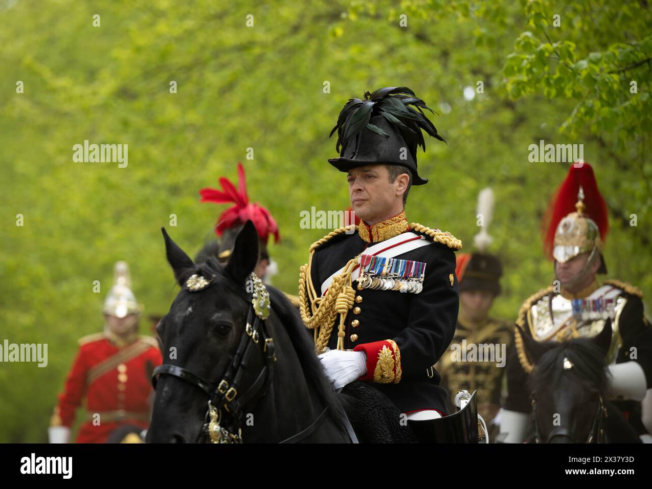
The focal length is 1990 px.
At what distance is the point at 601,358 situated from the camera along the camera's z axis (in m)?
16.3

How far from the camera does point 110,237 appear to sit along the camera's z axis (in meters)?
38.1

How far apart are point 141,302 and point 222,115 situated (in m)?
9.34

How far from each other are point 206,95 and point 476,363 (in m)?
11.4

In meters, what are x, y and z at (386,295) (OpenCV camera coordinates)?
(0.30, 0.26, 9.95)

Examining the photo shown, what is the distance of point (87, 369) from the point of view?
24.4 meters

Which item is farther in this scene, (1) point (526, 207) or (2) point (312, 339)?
(1) point (526, 207)

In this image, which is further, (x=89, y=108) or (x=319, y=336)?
(x=89, y=108)

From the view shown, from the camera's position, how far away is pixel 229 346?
328 inches

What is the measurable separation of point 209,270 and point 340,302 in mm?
1481

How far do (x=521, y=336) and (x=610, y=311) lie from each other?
97cm

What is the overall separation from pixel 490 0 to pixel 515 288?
47.1 feet

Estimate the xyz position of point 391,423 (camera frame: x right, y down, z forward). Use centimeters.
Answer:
(32, 86, 957)

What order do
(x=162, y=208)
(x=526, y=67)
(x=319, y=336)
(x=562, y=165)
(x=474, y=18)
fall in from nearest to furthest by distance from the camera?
(x=319, y=336)
(x=526, y=67)
(x=474, y=18)
(x=562, y=165)
(x=162, y=208)

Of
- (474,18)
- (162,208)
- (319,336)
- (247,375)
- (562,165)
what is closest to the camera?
(247,375)

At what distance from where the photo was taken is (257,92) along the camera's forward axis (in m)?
33.5

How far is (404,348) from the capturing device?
9414 mm

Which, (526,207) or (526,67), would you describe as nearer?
(526,67)

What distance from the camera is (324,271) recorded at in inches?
419

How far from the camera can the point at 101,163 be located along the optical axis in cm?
3694

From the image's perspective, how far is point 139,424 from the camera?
23.7 metres

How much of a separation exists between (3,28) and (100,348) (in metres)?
20.4

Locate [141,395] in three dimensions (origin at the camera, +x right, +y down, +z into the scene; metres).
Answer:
(-2.24, 1.83, 24.13)
